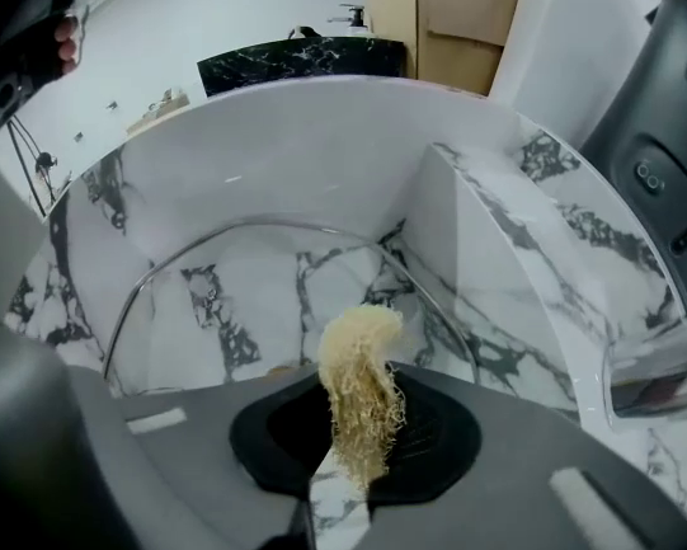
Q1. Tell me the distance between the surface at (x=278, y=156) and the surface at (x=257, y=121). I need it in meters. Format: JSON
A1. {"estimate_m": 0.030}

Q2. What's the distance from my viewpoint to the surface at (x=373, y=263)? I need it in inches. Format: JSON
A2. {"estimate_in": 8.7}

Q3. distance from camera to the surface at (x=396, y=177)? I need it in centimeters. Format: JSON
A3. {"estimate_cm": 15.1}

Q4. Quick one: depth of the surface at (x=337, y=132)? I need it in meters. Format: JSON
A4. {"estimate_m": 0.114}

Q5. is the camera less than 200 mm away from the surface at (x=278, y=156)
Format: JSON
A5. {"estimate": true}

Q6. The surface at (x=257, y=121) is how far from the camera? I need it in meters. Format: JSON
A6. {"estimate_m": 0.099}

